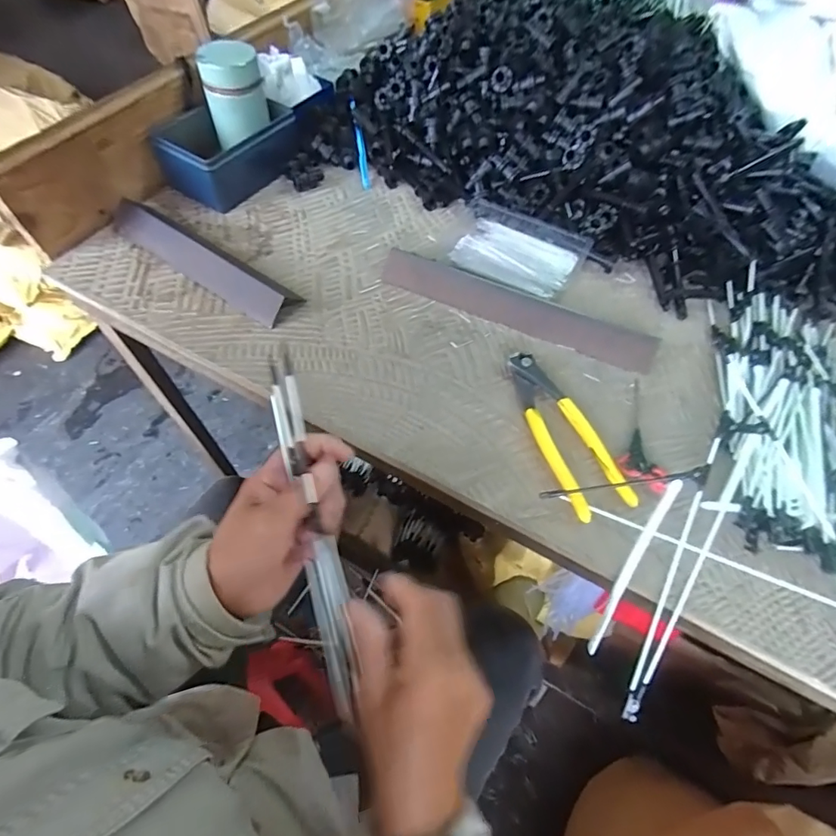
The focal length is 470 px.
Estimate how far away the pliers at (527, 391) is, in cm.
40.8
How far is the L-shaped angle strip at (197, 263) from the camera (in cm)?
50.0
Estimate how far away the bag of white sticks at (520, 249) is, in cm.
52.1
